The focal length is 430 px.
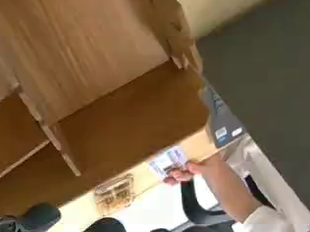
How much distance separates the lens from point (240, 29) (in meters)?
0.416

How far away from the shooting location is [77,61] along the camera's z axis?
0.948ft

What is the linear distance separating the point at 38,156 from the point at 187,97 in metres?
0.113

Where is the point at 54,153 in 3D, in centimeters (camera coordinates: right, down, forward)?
(-7.2, 2.6, 29.5)

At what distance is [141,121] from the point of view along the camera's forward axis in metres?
0.292

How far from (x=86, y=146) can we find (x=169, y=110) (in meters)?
0.062

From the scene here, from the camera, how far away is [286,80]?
14.70 inches

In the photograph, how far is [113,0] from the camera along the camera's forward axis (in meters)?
0.278

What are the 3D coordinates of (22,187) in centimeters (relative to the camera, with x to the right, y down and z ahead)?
(-9.3, 5.0, 28.6)

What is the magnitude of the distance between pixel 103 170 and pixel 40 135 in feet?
0.162

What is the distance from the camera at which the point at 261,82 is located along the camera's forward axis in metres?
0.378

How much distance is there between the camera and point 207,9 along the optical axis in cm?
39.6

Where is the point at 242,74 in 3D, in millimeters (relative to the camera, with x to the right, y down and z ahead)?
(75, -37, 387)

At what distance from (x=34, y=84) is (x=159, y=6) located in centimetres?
9.8

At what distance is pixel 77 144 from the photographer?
0.962ft

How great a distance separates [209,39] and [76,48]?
17.2cm

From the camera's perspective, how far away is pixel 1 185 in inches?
11.46

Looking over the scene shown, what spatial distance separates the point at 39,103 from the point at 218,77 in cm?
18.0
